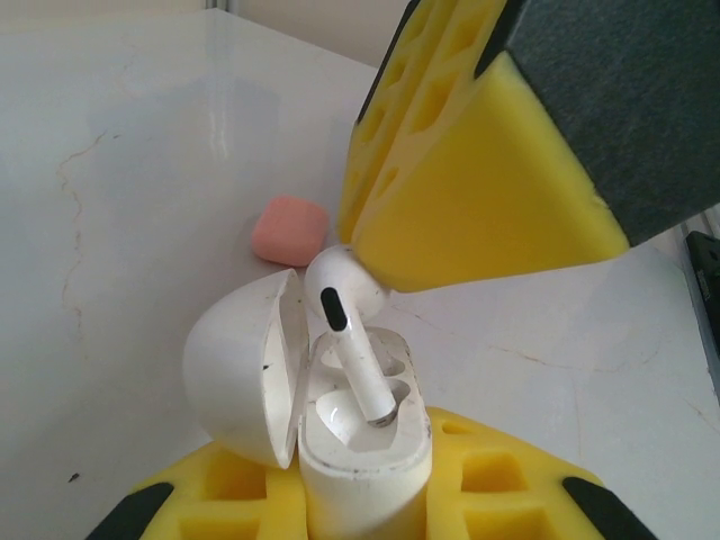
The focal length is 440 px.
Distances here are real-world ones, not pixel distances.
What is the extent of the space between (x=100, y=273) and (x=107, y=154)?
0.134 meters

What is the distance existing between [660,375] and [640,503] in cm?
10.5

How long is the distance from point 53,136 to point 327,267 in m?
0.362

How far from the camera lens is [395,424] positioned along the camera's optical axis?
69mm

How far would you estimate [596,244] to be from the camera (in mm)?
63

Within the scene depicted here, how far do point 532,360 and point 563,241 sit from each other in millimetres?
232

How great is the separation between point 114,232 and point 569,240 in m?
0.282

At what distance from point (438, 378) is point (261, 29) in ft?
2.066

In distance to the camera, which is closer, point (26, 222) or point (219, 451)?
point (219, 451)

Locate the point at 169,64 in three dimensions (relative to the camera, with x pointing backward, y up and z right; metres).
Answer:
(-0.492, 0.228, -0.215)

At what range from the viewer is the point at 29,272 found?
0.778 feet

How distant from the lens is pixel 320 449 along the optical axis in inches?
2.41

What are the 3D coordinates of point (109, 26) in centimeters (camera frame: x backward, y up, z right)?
(-53.9, 29.7, -31.0)

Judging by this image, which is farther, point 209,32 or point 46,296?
point 209,32

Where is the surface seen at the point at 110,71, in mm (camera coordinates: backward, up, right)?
(-446, 200, -255)

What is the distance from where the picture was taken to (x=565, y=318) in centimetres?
31.1

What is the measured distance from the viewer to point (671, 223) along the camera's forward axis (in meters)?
0.065

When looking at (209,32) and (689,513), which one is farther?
(209,32)

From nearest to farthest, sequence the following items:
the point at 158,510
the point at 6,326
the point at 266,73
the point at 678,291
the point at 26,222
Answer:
the point at 158,510
the point at 6,326
the point at 26,222
the point at 678,291
the point at 266,73

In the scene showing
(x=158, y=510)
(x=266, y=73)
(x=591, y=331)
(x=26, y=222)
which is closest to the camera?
(x=158, y=510)

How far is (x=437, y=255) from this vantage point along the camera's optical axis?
2.79 inches

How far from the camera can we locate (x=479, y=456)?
69 mm

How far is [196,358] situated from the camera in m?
0.062
